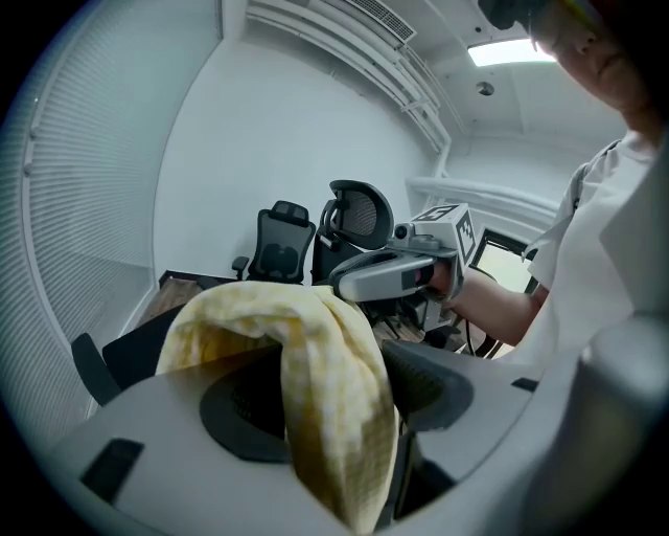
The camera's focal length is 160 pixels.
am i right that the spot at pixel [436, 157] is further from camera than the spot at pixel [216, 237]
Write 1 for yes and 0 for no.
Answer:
1
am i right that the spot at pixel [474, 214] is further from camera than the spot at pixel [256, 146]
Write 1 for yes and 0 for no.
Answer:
1
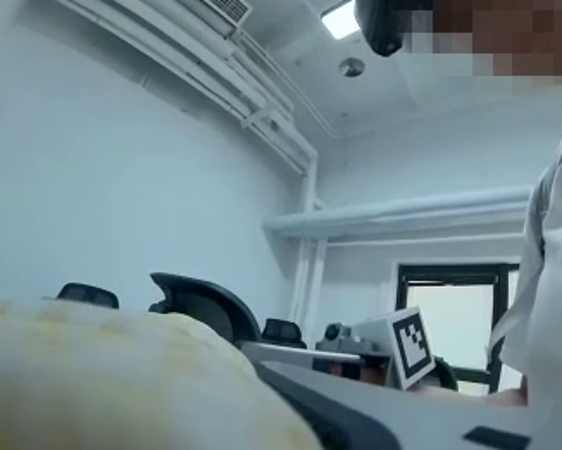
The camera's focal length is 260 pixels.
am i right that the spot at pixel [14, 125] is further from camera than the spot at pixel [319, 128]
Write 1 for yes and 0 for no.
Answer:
0
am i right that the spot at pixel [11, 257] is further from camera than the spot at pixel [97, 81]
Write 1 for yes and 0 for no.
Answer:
0
